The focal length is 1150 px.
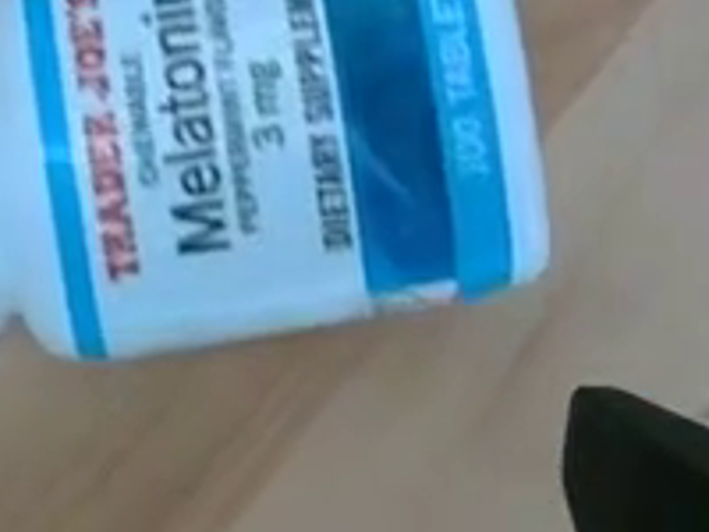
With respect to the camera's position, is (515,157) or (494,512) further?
(494,512)

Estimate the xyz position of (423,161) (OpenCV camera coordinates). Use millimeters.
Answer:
(7, -12, 133)

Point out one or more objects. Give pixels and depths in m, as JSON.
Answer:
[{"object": "tipped-over medicine bottle", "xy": [182, 122], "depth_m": 0.129}]

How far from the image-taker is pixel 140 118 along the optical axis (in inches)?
5.06

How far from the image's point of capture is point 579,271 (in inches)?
7.02

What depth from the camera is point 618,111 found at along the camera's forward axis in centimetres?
17.8

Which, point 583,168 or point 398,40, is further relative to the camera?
point 583,168

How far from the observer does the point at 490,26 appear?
0.440 feet

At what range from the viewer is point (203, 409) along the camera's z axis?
171 mm

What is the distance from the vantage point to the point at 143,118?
12.8 centimetres

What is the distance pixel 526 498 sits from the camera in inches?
7.02

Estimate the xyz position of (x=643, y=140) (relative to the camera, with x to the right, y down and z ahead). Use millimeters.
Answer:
(42, -19, 179)

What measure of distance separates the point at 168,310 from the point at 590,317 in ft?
0.242

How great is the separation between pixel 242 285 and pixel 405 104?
0.028m

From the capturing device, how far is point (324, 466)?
0.174m

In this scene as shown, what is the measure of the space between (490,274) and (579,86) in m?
0.053

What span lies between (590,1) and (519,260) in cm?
5.8
